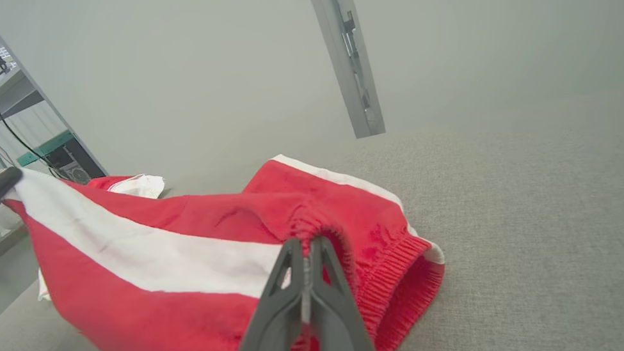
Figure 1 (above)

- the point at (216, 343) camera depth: 4.6 inches.
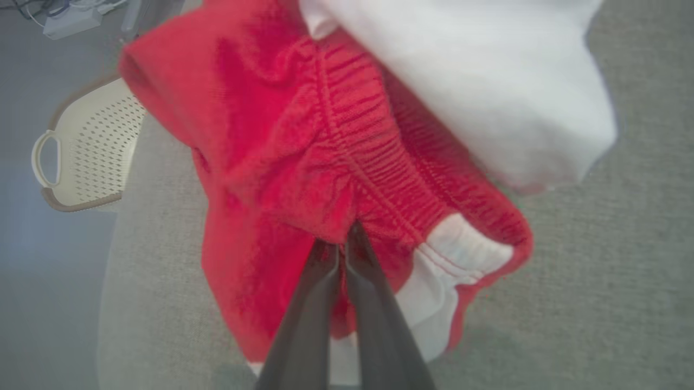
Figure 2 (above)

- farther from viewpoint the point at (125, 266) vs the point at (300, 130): The point at (125, 266).
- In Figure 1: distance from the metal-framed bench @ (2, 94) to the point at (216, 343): 59.3 inches.
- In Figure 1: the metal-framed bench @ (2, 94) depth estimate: 43.5 inches.
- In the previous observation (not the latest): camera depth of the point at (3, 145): 56.5 inches.
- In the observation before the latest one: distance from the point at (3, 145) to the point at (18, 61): 29.1 inches.
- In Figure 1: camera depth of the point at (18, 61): 38.7 inches.
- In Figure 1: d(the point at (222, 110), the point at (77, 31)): 17.7 inches.
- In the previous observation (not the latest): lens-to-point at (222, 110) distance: 33.5 inches.
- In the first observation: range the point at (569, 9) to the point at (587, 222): 20.4 inches.
